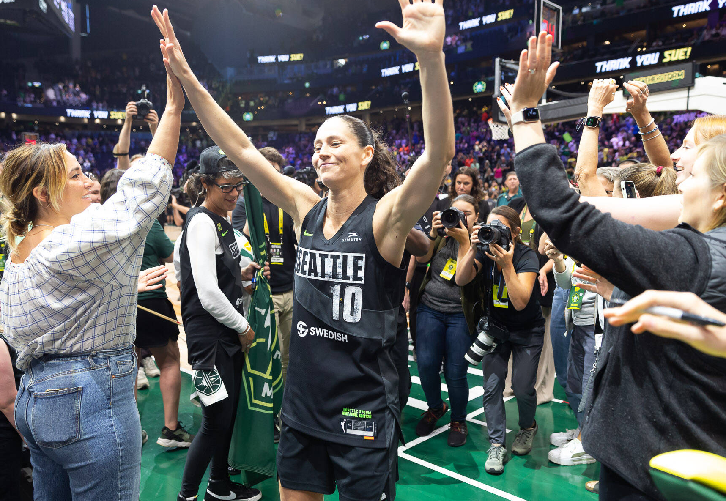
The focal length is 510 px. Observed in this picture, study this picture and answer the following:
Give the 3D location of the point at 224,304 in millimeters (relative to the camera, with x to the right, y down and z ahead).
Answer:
(-748, 289, 2701)

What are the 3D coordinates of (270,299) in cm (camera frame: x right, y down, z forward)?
(-57, 30, 309)

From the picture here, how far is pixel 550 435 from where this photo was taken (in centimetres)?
391

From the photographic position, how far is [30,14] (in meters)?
21.1

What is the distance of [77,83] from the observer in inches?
1135

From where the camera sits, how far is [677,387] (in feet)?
3.78

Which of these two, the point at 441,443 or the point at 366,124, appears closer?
the point at 366,124

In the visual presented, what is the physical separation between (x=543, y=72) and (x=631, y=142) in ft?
58.8

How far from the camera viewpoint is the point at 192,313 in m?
2.84

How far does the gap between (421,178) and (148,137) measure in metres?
32.6

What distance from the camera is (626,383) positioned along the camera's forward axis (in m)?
1.24

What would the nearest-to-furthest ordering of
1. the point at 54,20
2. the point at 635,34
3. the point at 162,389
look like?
1. the point at 162,389
2. the point at 54,20
3. the point at 635,34

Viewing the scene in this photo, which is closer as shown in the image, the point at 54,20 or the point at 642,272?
the point at 642,272

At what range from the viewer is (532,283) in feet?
11.4

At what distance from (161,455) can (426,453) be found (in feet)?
6.26

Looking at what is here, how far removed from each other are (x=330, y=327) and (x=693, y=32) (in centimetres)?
2349

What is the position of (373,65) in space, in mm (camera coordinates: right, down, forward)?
(567, -10223, 28130)

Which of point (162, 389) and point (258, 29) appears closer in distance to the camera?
point (162, 389)

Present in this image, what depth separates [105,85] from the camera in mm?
30049

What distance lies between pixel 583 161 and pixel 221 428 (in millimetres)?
2236

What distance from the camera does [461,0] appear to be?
88.6 ft

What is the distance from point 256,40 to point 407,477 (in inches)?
1394

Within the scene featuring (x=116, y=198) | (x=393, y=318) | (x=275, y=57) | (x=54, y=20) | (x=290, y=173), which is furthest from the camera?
(x=275, y=57)
